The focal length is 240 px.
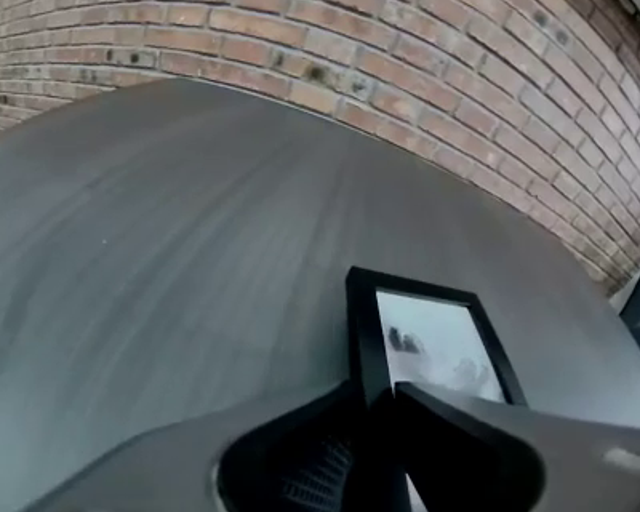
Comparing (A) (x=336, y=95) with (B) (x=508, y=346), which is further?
(A) (x=336, y=95)

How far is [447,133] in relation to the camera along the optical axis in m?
0.487

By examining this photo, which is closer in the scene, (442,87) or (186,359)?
(186,359)

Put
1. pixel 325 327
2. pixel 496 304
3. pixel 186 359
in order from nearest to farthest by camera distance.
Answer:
pixel 186 359 → pixel 325 327 → pixel 496 304

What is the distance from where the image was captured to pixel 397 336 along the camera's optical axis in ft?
0.444

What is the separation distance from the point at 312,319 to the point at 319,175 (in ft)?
0.664

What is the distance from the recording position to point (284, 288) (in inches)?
6.20

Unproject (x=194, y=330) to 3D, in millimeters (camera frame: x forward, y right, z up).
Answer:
(123, -67, -38)

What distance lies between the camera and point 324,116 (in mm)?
529

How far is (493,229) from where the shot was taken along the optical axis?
1.165 ft

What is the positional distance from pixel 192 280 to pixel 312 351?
0.083m

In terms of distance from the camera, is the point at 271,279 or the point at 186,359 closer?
the point at 186,359

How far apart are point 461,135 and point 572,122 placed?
32.2 cm

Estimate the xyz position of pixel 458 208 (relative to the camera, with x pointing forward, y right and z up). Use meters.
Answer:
(0.364, 0.233, 0.085)

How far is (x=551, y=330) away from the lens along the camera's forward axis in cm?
19.0

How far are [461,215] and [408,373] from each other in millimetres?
322

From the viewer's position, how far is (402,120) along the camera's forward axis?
0.497m

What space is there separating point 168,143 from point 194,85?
359 millimetres

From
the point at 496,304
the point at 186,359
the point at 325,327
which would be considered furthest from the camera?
the point at 496,304

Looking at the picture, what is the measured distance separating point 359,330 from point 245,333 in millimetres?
62

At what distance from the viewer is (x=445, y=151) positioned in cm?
51.3

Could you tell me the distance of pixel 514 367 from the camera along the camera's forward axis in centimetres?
14.4

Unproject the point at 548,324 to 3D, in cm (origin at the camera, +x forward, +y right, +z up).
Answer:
(19.8, 26.5, -8.1)
